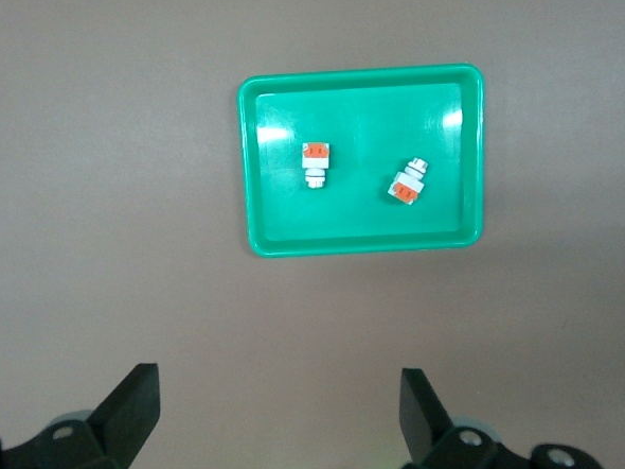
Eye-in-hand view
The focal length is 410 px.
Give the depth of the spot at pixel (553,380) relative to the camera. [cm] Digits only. 66.0
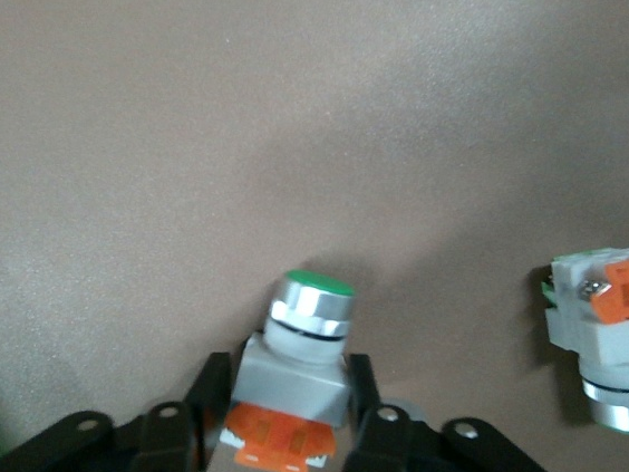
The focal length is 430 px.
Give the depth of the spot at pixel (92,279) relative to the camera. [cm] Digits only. 15.9
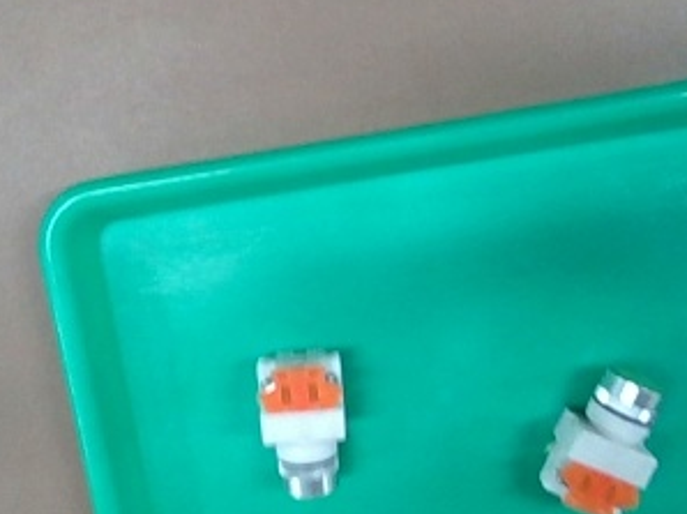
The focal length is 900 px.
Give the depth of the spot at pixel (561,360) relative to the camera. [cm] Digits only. 42.2
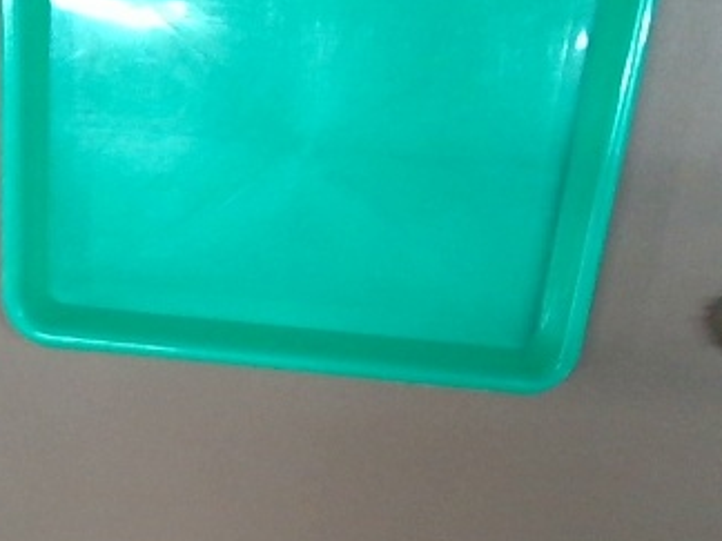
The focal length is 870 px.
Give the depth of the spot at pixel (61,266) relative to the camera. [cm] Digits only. 50.6
